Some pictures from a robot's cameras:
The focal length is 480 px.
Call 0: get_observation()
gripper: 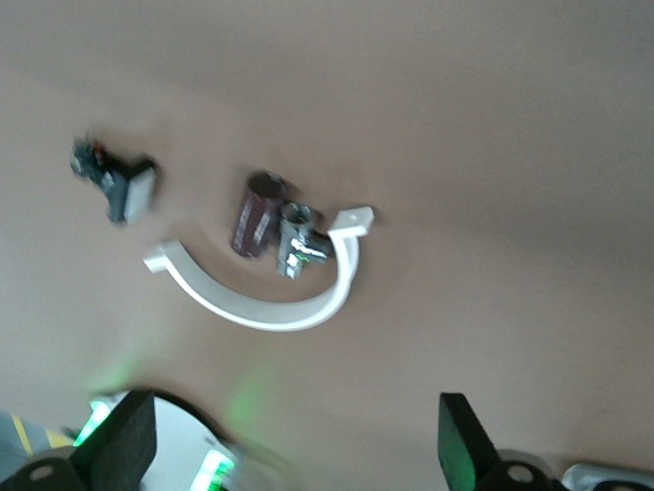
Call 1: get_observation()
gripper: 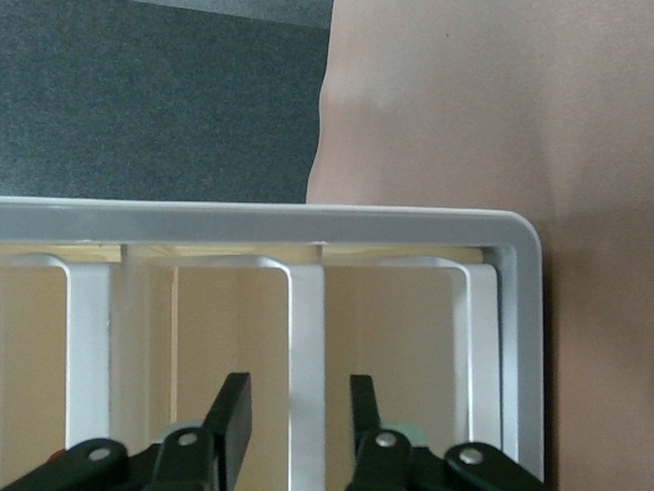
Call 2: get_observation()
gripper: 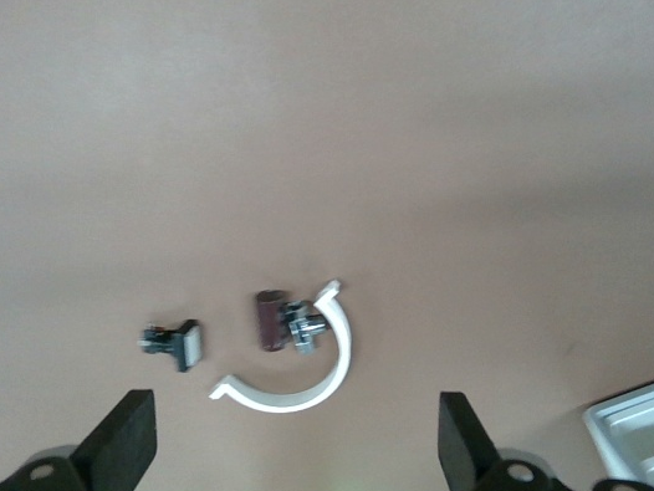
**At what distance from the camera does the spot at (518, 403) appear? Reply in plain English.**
It's 55.6 centimetres away.

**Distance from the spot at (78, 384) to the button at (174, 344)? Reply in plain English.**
Looks like 16.2 centimetres.

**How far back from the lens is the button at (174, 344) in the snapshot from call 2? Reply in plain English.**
Estimated at 52.0 centimetres.

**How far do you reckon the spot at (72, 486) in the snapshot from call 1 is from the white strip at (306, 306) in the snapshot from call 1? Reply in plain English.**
Roughly 8.2 centimetres.

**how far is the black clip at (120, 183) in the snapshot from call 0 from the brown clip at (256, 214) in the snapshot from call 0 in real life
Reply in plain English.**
roughly 10.1 centimetres

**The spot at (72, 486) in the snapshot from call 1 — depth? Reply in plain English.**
Maybe 9.9 centimetres.

